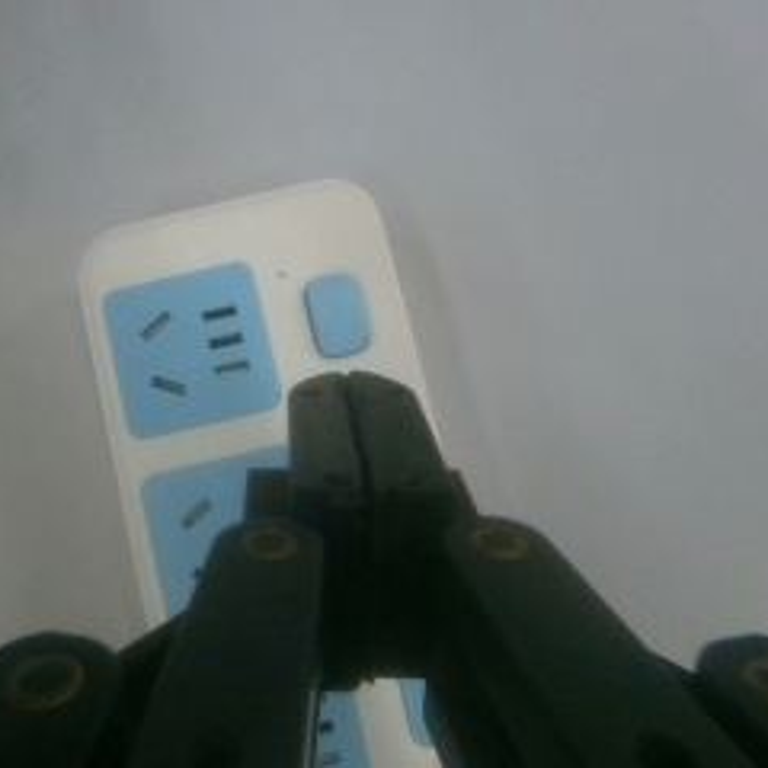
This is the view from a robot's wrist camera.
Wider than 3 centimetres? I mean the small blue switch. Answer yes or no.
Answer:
no
